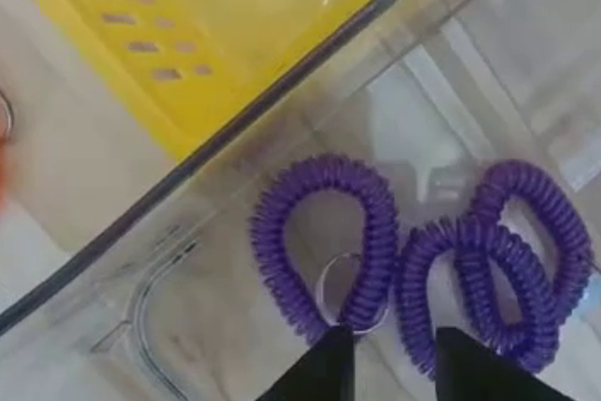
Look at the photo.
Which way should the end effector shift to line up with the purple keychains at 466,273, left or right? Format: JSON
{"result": "right"}
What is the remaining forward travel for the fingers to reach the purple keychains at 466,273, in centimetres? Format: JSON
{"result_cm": 5.4}
